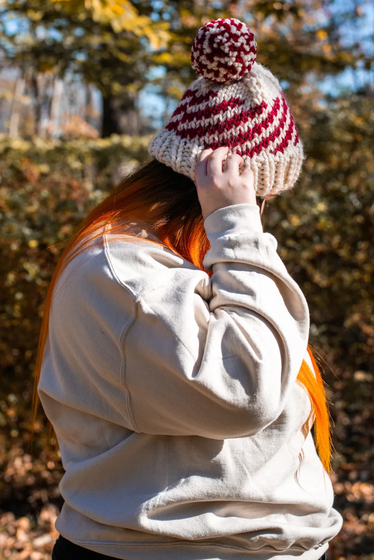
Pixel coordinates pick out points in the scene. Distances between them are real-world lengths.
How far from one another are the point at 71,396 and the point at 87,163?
441 cm

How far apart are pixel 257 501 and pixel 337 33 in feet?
39.8

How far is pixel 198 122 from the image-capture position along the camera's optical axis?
4.11ft

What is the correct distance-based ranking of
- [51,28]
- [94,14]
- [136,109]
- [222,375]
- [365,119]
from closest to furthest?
[222,375], [94,14], [365,119], [51,28], [136,109]

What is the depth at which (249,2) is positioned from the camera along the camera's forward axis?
873cm

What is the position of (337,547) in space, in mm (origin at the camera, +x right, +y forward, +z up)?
(1054, 3449, -1869)

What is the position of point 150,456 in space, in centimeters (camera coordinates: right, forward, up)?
(-8, 112, -40)

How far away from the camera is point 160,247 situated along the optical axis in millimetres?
1157

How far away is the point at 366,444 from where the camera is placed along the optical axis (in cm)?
438

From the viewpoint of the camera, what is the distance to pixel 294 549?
1.27m

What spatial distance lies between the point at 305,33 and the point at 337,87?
7.48 ft

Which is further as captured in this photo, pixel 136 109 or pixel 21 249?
pixel 136 109

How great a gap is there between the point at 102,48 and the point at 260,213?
525cm

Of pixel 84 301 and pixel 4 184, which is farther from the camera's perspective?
pixel 4 184

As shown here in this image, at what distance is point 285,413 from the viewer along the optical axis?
1214 mm

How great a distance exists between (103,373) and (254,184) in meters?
0.59

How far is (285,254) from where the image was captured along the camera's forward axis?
3.76 m

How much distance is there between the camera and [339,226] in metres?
3.84

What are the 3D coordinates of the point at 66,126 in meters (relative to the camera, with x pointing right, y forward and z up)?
(-3.96, 16.17, 5.02)

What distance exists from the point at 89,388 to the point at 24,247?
2.53 meters

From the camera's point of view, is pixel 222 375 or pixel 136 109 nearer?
pixel 222 375

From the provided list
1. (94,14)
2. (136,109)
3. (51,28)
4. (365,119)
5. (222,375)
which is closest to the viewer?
(222,375)

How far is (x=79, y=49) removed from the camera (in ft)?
18.7
